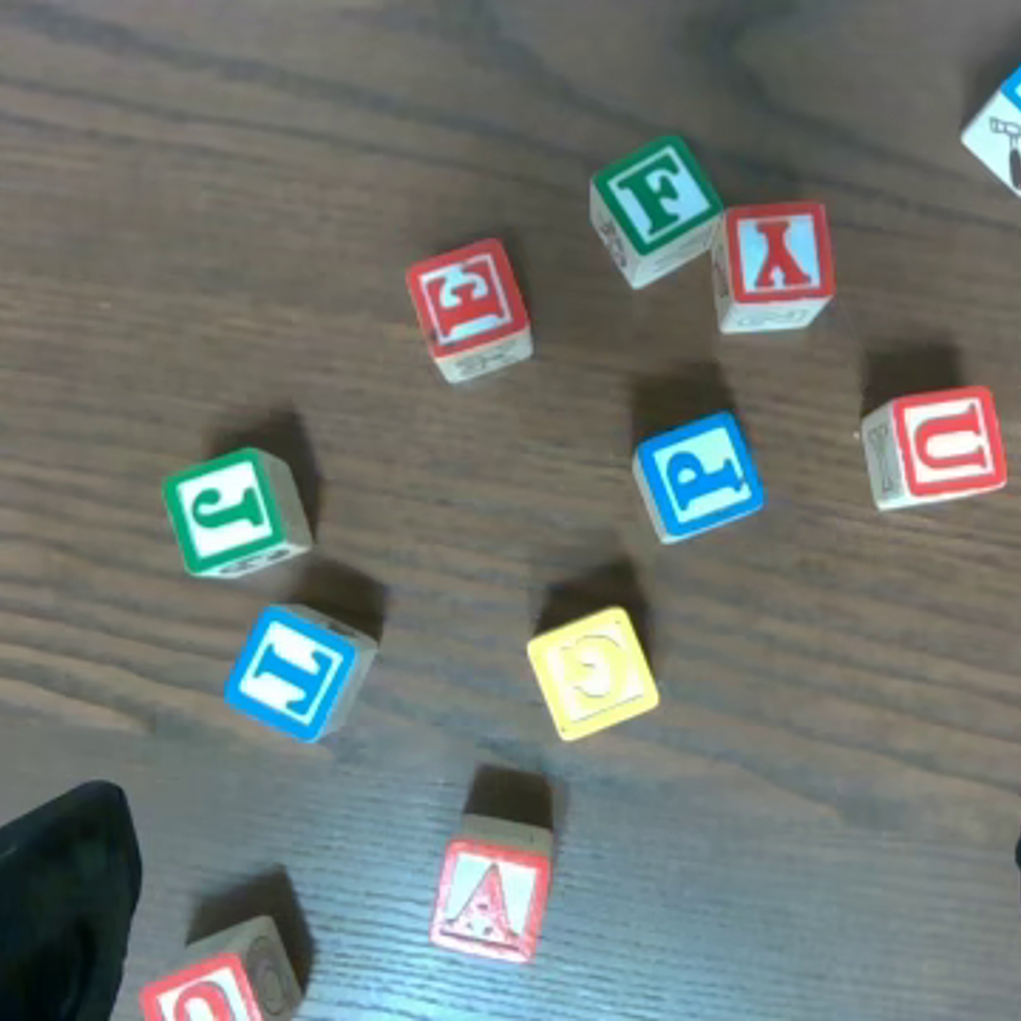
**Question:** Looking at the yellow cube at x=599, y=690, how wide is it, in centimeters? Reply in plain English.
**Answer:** A gripper closing on the yellow cube at x=599, y=690 needs an opening of about 3.0 centimeters.

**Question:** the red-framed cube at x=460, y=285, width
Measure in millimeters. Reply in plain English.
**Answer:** To fit around the red-framed cube at x=460, y=285, the fingers should spread 31 millimeters.

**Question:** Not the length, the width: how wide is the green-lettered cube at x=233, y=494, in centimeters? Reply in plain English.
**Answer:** Edge to edge, the green-lettered cube at x=233, y=494 spans 3.5 centimeters.

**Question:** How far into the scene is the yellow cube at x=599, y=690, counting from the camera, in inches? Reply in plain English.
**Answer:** The distance from the camera to the yellow cube at x=599, y=690 is 10.3 inches.

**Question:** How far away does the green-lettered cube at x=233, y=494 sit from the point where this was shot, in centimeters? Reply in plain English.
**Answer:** The green-lettered cube at x=233, y=494 lies at roughly 26.6 centimeters from the camera.

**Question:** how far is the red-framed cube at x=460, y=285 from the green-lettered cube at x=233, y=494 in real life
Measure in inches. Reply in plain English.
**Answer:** The vector from the green-lettered cube at x=233, y=494 to the red-framed cube at x=460, y=285 has a length of 3.5 inches.

